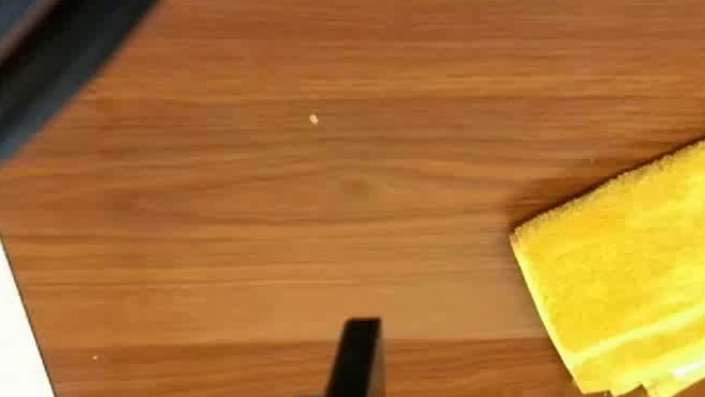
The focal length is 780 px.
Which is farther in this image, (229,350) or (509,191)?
(229,350)

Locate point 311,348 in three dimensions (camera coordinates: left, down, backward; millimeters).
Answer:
(28, 105, -550)

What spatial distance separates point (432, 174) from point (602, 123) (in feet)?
0.348

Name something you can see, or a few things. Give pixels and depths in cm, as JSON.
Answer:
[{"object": "folded towel", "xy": [686, 258], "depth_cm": 47.9}, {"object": "tabletop", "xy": [229, 231], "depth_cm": 50.3}]

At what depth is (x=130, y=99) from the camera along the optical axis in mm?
460

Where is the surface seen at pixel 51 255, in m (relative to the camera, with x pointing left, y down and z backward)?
(0.184, 0.037, -0.519)

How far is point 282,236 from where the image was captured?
503 mm

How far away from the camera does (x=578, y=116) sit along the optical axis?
1.481 feet

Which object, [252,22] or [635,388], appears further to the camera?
[635,388]

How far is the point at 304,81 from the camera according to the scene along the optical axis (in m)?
0.449

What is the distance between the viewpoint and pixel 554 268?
1.615 feet

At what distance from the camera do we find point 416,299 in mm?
525

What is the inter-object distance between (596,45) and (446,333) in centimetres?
22.2

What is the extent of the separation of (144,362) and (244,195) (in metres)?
0.157

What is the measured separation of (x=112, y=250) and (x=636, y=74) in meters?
0.336

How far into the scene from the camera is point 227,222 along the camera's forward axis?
50.0cm

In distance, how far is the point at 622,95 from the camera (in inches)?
17.48
